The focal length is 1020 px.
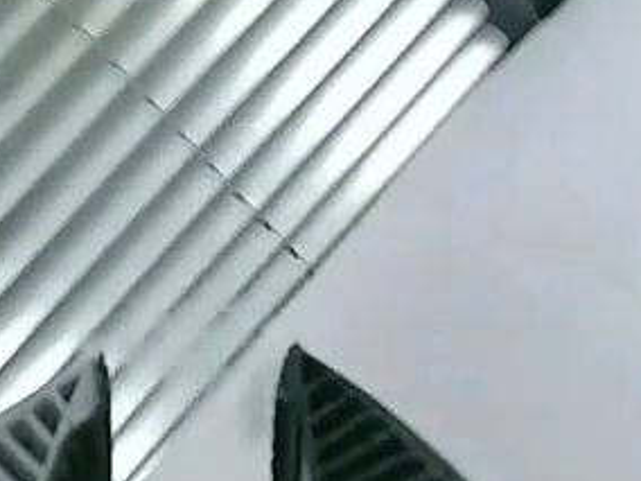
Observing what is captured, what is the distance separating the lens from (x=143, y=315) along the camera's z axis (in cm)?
46.9

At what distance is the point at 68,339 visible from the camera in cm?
46.1

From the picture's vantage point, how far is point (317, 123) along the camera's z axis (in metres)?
0.485

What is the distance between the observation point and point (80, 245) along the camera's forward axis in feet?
1.495

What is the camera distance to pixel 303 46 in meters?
0.477

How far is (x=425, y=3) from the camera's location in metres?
0.489

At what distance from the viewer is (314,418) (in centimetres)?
11.3

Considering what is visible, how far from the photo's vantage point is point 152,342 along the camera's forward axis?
0.473 meters
